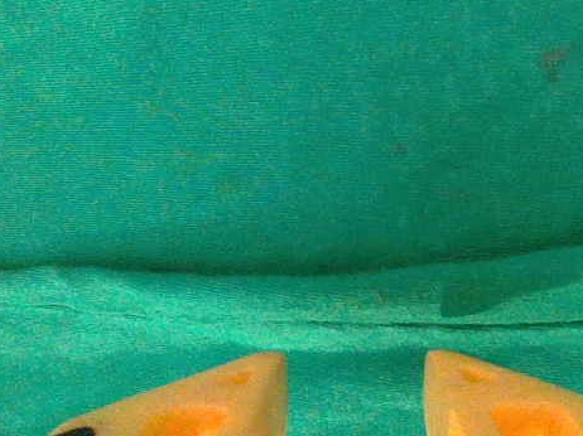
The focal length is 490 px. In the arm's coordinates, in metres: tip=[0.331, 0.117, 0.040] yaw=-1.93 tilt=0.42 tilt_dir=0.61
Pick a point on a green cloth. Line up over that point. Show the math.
Green cloth: pixel (352, 132)
Where the gripper would land: (384, 327)
Error right in the picture: about -0.008 m
Error up in the picture: about 0.043 m
Picture right, in the arm's axes = (cos(yaw), sin(yaw)) = (cos(-1.93), sin(-1.93)) = (-0.352, -0.936)
Picture up, in the arm's axes = (-sin(yaw), cos(yaw)) = (0.936, -0.352)
Move = error right * picture right + error up * picture up = -0.008 * (-0.352, -0.936) + 0.043 * (0.936, -0.352) = (0.043, -0.008) m
Goal = tip + move = (0.331, 0.117) + (0.043, -0.008) = (0.374, 0.109) m
Distance to move = sqrt(0.043^2 + (-0.008)^2) = 0.044 m
Lined up before moving (within 0.02 m)? 0.044 >= 0.02, so no
